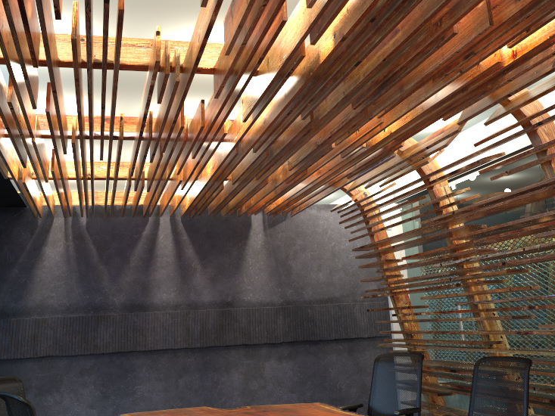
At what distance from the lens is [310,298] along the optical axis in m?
9.16

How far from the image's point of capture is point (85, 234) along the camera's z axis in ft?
28.1

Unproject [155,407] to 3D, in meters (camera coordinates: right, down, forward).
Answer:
(-1.46, 2.36, 8.46)

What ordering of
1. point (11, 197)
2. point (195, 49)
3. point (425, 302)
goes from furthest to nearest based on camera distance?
1. point (425, 302)
2. point (11, 197)
3. point (195, 49)

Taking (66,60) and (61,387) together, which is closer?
(66,60)

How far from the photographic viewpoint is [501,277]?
23.8ft

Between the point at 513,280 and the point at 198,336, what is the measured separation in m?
3.90

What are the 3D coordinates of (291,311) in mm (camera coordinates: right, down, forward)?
(191, 1335, 9048)

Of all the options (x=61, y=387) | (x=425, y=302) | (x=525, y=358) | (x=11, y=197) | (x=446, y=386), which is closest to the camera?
(x=525, y=358)

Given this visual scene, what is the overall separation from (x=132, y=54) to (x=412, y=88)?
5.86ft

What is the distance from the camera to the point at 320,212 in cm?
941

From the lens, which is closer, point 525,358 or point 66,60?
point 66,60

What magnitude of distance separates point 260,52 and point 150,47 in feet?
2.92

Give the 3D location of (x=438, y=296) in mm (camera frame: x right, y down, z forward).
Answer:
(1488, 810, 6340)

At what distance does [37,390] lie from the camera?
816cm

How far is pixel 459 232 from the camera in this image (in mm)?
5857

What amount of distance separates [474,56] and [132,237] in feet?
19.7

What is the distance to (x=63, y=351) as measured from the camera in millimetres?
8277

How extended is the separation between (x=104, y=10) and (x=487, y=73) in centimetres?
234

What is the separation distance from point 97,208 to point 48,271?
0.95 m

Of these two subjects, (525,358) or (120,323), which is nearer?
(525,358)

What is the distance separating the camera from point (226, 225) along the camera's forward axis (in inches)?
356

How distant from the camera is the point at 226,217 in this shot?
9.06 meters
